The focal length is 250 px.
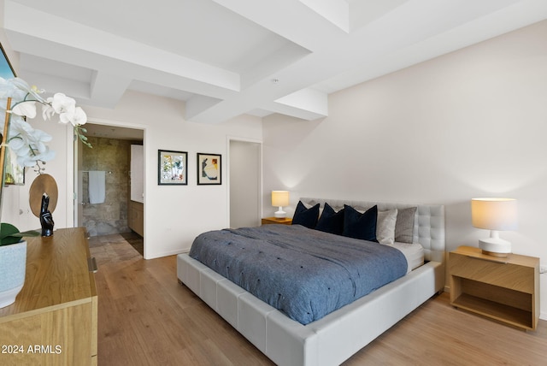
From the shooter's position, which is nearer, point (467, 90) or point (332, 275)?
point (332, 275)

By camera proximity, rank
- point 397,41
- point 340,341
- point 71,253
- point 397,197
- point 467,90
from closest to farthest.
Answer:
1. point 71,253
2. point 340,341
3. point 397,41
4. point 467,90
5. point 397,197

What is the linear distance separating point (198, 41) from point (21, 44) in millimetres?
1443

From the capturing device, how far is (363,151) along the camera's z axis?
3.89m

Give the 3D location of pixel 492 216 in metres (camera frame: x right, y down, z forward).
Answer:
(2.03, 0.31, 2.36)

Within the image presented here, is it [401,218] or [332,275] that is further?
[401,218]

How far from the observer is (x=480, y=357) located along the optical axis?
1895 mm

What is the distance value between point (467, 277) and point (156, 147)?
4.63 metres

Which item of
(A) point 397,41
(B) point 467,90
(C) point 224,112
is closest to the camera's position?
(A) point 397,41

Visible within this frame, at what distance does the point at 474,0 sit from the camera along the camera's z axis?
1.67 meters

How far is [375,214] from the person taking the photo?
320 cm

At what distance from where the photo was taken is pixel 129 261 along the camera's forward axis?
4184 mm

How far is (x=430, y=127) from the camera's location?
3.19 meters

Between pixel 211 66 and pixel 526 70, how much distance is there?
130 inches

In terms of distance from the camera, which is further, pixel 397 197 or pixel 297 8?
pixel 397 197

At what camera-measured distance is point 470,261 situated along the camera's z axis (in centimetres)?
249

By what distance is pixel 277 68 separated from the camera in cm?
269

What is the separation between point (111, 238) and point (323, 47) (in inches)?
241

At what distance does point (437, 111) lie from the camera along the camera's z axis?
3121 mm

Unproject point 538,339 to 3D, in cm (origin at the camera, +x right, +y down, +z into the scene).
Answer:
(219, 130, 211)

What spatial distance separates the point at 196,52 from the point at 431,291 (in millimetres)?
3650

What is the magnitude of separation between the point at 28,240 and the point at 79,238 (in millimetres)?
285

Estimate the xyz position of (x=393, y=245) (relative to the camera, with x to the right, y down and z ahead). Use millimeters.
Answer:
(1394, 729, 2953)
